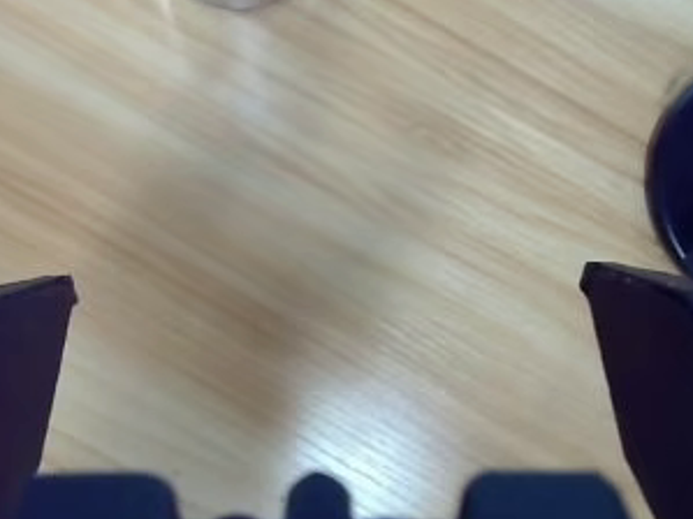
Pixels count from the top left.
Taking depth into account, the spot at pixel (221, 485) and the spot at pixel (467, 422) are ten centimetres apart.
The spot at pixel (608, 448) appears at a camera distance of twenty-nine centimetres.
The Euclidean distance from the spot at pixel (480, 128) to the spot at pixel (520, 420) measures twelve centimetres.
